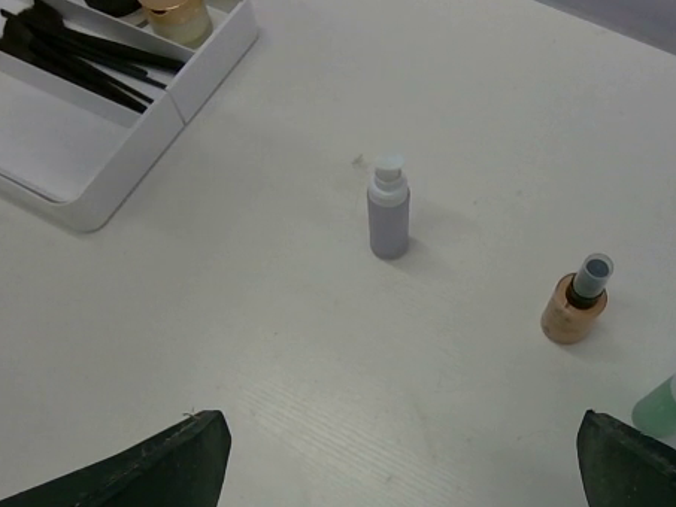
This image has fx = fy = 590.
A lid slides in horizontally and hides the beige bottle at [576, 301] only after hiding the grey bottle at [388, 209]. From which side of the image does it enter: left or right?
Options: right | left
left
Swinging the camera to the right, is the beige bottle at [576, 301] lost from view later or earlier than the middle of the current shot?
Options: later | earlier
later
